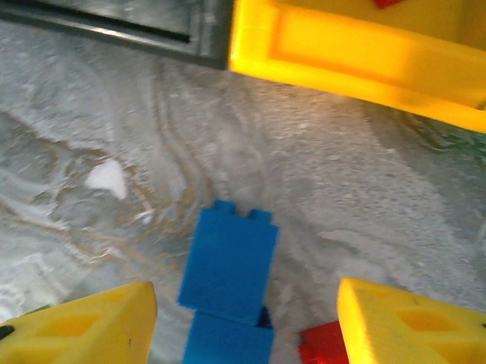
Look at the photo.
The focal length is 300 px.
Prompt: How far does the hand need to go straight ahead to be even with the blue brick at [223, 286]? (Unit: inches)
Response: 0.6 in

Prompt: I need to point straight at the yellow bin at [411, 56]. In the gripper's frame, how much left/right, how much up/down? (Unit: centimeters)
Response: right by 6.3 cm, then up by 6.8 cm

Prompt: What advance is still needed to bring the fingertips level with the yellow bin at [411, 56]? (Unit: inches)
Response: 2.1 in

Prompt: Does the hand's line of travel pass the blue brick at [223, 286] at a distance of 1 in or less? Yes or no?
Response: yes

